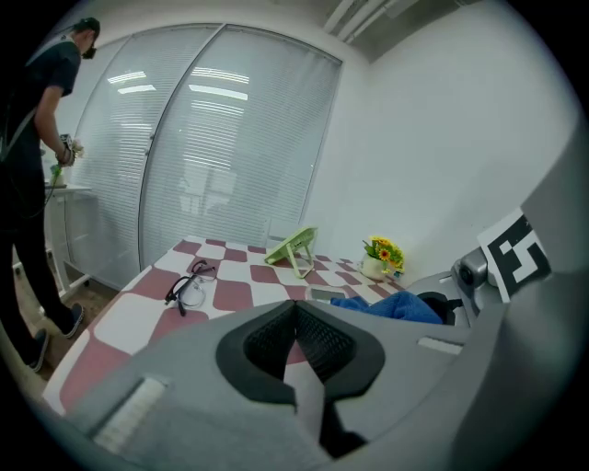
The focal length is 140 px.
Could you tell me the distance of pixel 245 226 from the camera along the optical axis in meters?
0.815

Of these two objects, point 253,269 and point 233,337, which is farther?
point 253,269

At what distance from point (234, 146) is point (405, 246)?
40.21 inches

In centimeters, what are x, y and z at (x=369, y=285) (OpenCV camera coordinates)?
(24.1, 16.6, 39.7)

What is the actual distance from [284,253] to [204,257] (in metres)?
0.208

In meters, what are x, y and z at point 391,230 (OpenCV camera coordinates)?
(0.461, -0.016, 0.578)

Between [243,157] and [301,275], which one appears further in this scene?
[243,157]

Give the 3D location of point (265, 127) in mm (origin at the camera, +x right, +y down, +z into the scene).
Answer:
(-174, -655, 721)

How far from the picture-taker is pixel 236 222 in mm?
794

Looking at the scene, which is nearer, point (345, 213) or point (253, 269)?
point (253, 269)

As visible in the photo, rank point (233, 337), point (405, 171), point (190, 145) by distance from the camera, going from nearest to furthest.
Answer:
point (233, 337) < point (405, 171) < point (190, 145)

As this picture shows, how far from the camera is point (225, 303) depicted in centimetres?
19.0

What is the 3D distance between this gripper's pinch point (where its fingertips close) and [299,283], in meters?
0.217

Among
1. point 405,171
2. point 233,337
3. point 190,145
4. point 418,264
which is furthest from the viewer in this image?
point 190,145

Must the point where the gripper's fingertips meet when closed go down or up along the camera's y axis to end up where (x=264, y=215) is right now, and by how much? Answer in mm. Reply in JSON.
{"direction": "up", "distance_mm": 165}

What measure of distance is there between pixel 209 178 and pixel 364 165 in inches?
38.02

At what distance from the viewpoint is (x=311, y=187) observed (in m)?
0.881

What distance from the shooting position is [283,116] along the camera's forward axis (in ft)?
2.402

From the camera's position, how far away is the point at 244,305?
19.7 centimetres

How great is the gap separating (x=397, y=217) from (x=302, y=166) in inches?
24.40

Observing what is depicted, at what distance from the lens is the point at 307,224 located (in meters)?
0.924

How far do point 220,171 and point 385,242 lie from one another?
89.0cm

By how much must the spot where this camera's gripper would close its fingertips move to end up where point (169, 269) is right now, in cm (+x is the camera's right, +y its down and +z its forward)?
(-24.9, 1.5, 10.2)

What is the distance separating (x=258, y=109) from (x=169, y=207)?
31.64 inches

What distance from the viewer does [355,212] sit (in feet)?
2.687

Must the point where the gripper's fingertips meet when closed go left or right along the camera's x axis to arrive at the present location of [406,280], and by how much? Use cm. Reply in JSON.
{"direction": "right", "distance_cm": 45.4}

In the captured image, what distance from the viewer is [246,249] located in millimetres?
434
